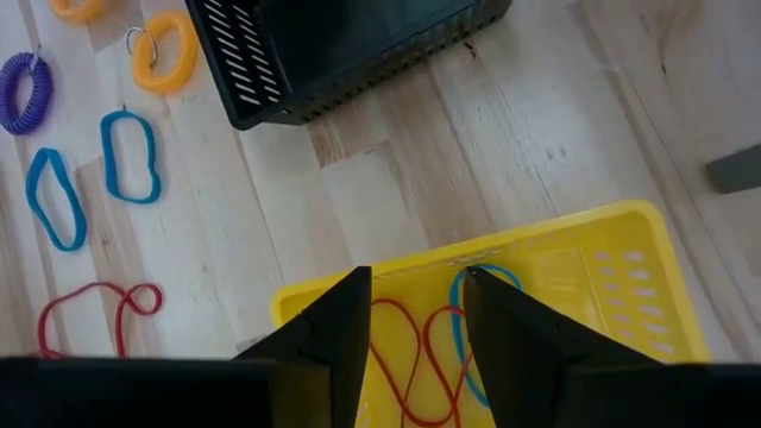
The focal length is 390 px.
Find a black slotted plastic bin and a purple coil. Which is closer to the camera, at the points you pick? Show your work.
Black slotted plastic bin: pixel (300, 52), depth ≈ 23.1 cm
Purple coil: pixel (21, 124), depth ≈ 27.7 cm
Compare the depths: 23.1 < 27.7
Answer: black slotted plastic bin
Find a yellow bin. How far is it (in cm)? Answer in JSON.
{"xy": [590, 259], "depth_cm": 18.3}
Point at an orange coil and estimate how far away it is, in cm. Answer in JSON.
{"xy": [173, 19], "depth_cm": 25.4}
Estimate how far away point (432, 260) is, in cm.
14.9
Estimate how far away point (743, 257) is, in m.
0.174
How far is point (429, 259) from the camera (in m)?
0.149
